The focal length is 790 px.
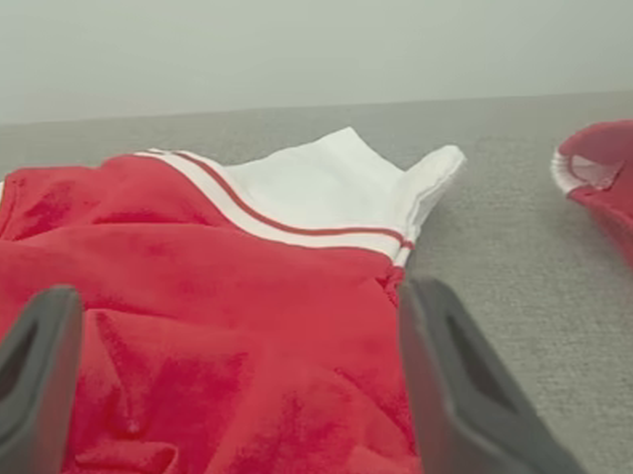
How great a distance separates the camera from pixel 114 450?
0.710 ft

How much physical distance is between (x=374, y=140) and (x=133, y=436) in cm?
26.8

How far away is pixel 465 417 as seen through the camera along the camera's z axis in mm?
85

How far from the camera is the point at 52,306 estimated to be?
0.095 metres

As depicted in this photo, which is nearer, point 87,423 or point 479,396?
point 479,396

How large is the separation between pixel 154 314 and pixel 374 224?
9.7 cm

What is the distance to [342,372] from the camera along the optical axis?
0.257 m

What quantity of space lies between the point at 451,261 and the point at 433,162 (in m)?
0.042

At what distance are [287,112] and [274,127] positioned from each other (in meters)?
0.027

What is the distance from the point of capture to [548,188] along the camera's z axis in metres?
0.390

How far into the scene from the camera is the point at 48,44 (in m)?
0.678

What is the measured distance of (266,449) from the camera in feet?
0.719

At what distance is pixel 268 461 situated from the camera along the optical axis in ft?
0.713

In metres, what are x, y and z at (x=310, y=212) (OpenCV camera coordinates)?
(-0.004, -0.011, 0.340)

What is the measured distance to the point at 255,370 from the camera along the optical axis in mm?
243

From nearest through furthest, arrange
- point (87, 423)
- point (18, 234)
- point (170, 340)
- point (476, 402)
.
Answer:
1. point (476, 402)
2. point (87, 423)
3. point (170, 340)
4. point (18, 234)

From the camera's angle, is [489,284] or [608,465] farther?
[489,284]

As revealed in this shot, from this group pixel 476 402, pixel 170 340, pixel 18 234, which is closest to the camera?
pixel 476 402

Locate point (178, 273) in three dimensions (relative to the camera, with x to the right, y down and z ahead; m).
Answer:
(-0.051, 0.013, 0.283)

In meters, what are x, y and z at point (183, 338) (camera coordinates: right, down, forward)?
(-0.043, 0.032, 0.247)

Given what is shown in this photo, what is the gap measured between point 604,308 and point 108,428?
0.188 meters

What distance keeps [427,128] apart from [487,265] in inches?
5.99
